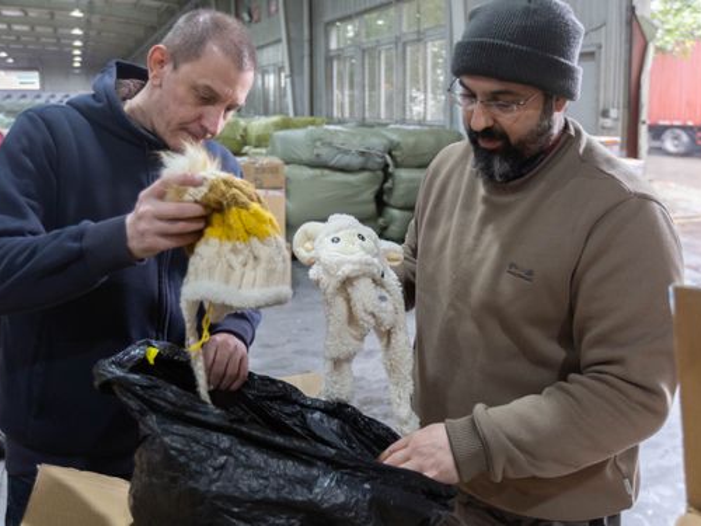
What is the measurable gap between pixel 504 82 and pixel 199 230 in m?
0.57

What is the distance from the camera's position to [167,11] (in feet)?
61.3

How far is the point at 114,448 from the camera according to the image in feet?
4.12

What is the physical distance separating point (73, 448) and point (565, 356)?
2.98 feet

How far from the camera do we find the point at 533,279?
1.10m

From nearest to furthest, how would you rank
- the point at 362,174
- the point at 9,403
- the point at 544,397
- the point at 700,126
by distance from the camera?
the point at 544,397 → the point at 9,403 → the point at 362,174 → the point at 700,126

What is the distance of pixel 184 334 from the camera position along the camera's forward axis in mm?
1325

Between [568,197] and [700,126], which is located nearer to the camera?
[568,197]

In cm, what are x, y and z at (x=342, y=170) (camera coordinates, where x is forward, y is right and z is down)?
(564, -7, -80)

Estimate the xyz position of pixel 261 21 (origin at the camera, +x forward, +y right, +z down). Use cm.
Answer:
(1386, -189, -511)

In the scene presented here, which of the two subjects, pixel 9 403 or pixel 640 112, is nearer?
pixel 9 403

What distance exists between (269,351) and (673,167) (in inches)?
444

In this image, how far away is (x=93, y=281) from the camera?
100cm

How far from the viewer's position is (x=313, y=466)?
34.7 inches

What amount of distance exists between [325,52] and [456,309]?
442 inches

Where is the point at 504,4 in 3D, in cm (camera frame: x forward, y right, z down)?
(115, 27, -45)

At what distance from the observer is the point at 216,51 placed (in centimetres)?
117

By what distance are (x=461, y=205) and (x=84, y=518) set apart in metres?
0.92

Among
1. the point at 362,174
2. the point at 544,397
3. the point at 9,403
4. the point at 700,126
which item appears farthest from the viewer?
the point at 700,126

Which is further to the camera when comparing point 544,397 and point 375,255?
point 375,255

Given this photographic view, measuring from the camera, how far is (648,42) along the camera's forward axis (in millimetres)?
5918

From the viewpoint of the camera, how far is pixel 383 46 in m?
10.1

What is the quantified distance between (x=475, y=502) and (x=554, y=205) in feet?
1.90
